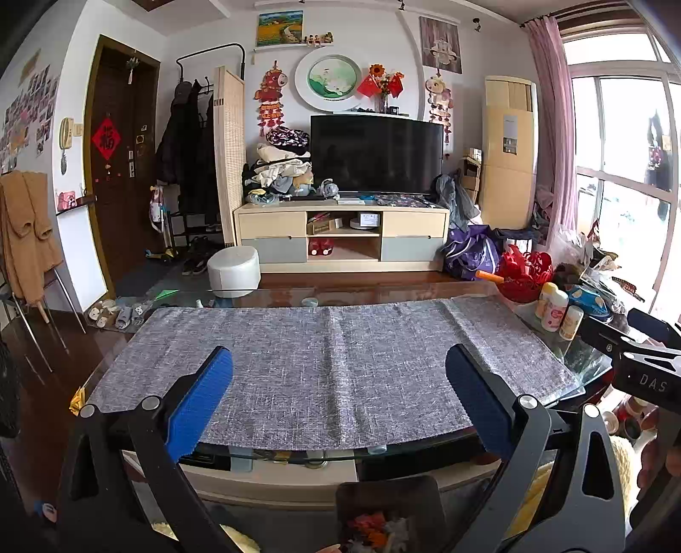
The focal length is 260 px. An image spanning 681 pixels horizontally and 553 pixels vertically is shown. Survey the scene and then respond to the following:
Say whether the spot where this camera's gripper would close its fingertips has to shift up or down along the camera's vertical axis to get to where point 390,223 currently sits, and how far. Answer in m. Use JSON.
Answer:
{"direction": "up", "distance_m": 0.374}

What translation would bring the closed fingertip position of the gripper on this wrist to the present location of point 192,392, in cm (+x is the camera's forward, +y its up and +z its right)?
(-5.4, -0.8, -5.4)

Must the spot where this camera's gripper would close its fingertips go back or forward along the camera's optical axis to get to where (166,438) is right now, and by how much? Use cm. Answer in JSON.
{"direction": "back", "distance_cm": 7.3}

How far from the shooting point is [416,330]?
22.60 inches

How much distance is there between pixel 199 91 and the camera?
5.297ft

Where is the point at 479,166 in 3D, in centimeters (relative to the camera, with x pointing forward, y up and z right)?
(175.8, 85.9, 109.5)

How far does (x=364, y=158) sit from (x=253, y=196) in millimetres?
891

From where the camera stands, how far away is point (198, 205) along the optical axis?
6.091ft

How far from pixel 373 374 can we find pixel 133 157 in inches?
105.36

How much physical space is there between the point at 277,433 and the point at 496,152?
2.253 metres

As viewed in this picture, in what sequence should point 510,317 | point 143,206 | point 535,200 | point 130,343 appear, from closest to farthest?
point 130,343, point 510,317, point 535,200, point 143,206

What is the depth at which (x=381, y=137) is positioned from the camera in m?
1.849

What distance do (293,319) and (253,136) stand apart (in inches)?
73.64

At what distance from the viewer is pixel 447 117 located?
6.172 ft

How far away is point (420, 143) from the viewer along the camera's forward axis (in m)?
1.883

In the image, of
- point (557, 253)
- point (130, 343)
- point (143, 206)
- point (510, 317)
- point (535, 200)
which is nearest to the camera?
point (130, 343)

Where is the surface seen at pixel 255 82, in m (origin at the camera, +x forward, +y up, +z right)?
(1.673, 1.599, -0.716)

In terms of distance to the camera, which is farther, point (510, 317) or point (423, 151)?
point (423, 151)

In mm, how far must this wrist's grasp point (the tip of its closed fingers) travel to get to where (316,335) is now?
445

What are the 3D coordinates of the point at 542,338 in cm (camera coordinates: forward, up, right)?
(50.7, -16.4, 51.1)

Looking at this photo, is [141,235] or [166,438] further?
[141,235]

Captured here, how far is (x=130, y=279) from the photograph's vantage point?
168.8 centimetres

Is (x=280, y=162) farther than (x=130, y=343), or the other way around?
(x=280, y=162)

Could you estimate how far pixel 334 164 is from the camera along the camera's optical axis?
1.893m

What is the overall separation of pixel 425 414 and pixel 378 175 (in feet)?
6.200

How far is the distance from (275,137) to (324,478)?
2.020 metres

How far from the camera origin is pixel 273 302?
0.712 m
